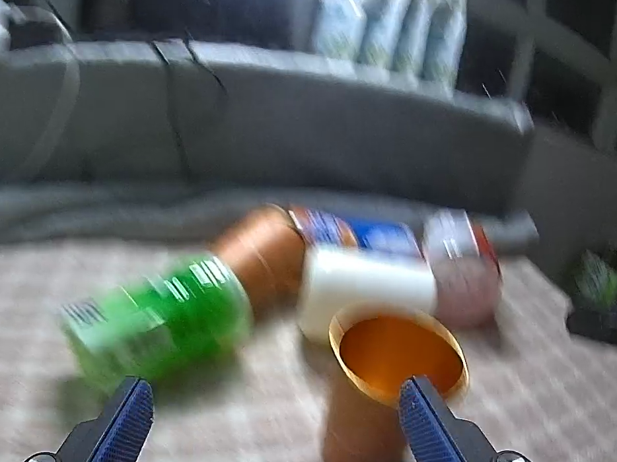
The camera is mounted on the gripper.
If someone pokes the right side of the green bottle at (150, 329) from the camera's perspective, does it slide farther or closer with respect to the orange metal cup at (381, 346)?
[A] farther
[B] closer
[A] farther
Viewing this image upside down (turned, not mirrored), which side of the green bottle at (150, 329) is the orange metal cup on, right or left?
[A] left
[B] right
[A] left
